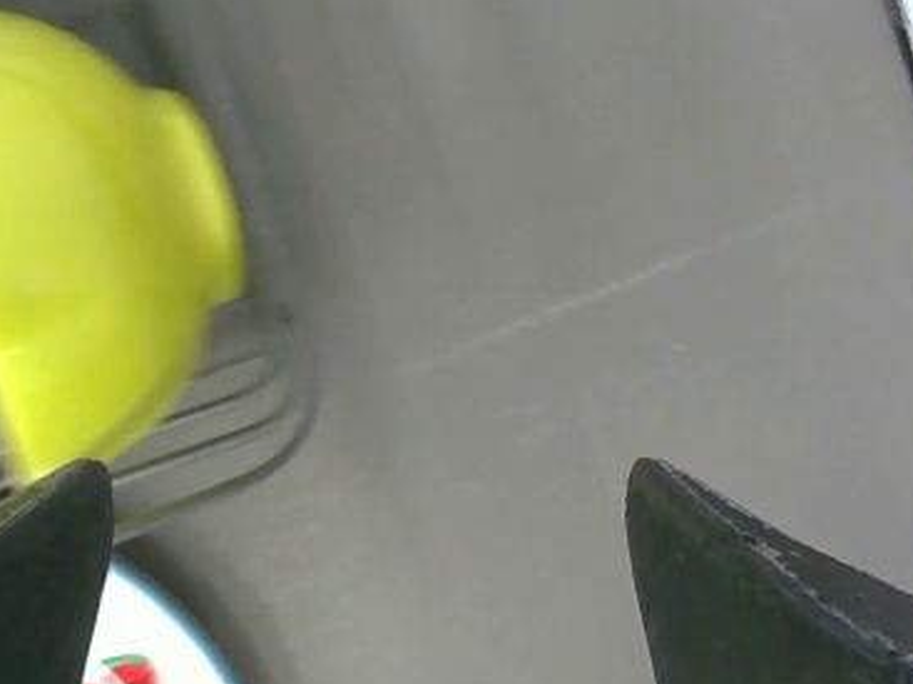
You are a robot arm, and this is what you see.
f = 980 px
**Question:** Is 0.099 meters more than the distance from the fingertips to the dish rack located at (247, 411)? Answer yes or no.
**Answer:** no

